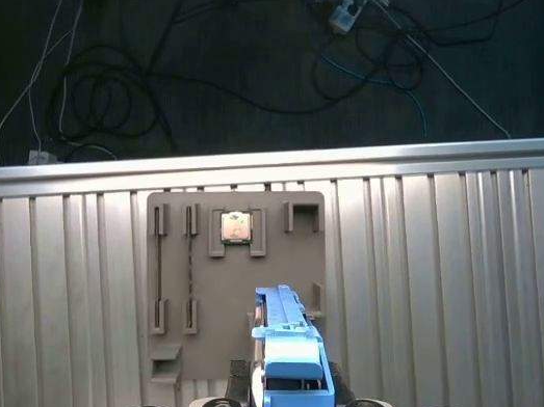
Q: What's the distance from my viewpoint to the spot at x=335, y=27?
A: Approximately 136.7 centimetres
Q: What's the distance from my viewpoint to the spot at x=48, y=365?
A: Approximately 46.0 centimetres
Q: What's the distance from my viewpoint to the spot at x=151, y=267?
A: Approximately 46.3 centimetres
